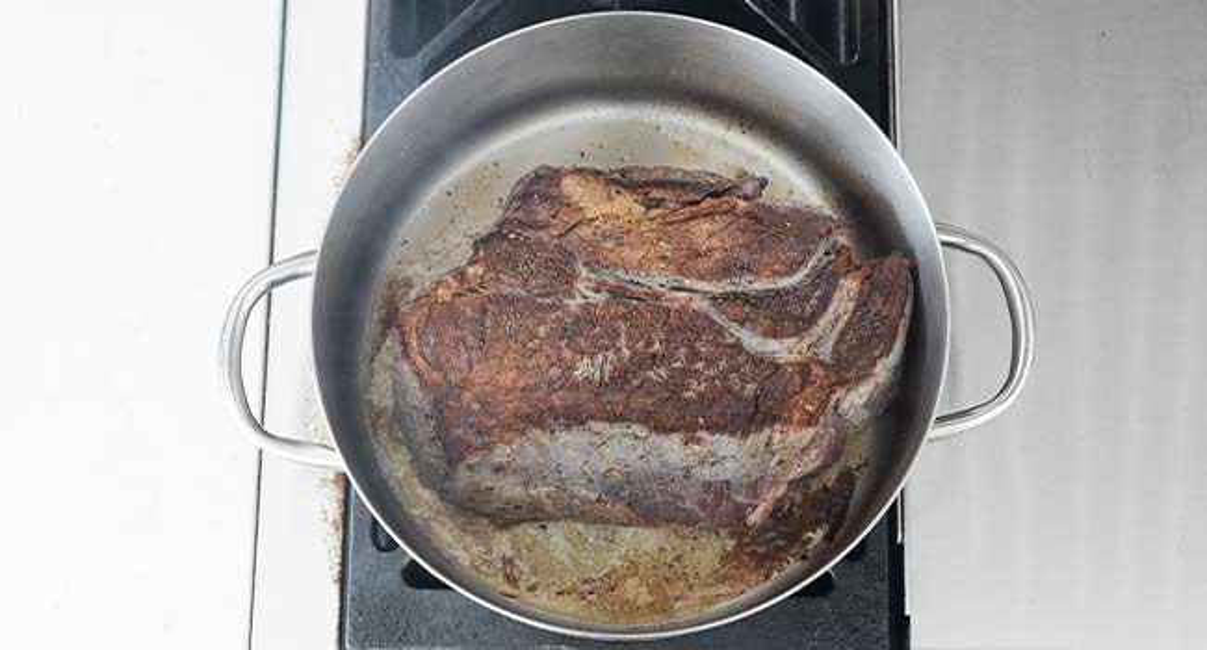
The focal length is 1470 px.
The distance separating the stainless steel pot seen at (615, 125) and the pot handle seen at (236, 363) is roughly 0.243 m.
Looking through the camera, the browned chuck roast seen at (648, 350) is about 0.674 m away.
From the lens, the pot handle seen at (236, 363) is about 0.660 m away.
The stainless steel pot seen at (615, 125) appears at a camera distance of 0.779 m.
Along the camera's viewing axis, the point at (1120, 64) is 0.796 m out.
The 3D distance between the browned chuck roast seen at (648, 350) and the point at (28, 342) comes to 0.309 m.
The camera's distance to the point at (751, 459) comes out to 0.683 m.
